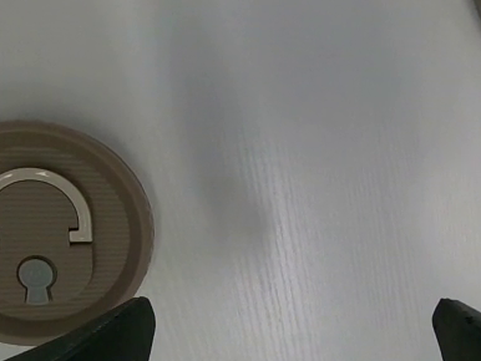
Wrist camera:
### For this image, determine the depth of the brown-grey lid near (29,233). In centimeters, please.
24.3cm

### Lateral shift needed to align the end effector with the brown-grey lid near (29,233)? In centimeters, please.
left: 13.7cm

